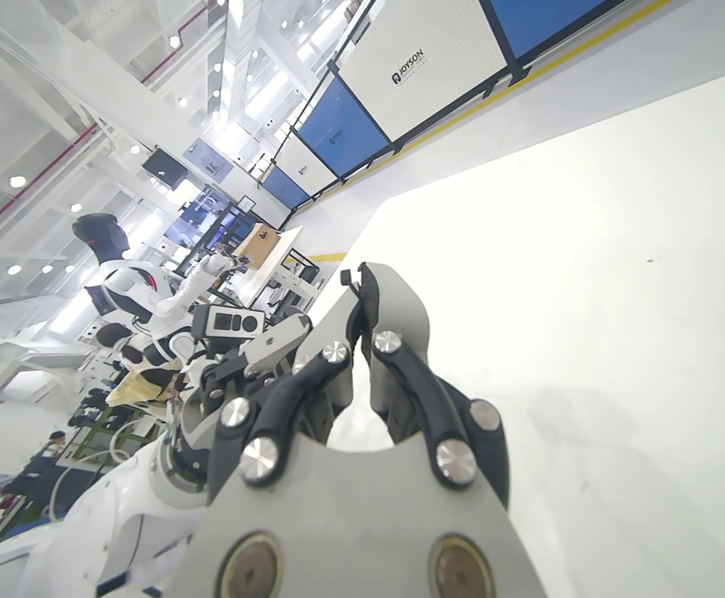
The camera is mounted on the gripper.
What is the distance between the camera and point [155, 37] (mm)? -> 4310 mm.
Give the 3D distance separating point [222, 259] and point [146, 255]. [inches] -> 198.0 in.
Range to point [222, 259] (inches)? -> 52.4 in.
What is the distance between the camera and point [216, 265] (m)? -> 1.311 m.
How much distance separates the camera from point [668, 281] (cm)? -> 19.5 cm.
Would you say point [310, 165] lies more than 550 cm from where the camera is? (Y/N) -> N.
